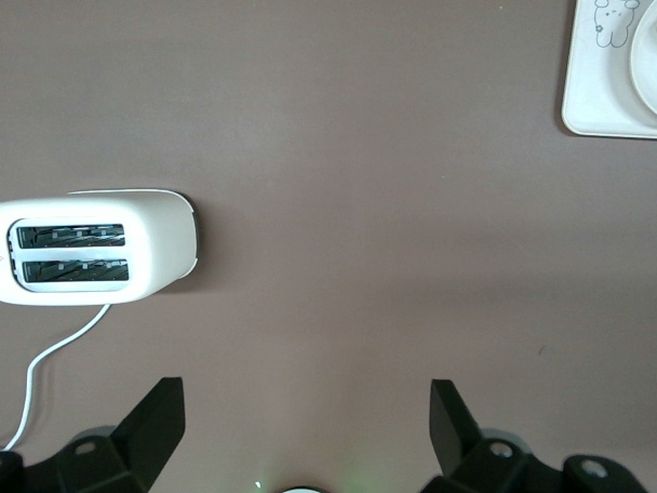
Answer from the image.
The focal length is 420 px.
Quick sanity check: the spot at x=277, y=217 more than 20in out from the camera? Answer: Yes.
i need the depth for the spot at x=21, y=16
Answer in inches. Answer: 23.6in.
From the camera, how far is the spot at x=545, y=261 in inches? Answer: 24.9in.
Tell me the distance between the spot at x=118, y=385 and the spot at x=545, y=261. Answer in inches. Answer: 28.0in.
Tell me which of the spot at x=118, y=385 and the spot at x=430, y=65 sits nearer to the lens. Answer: The spot at x=430, y=65.
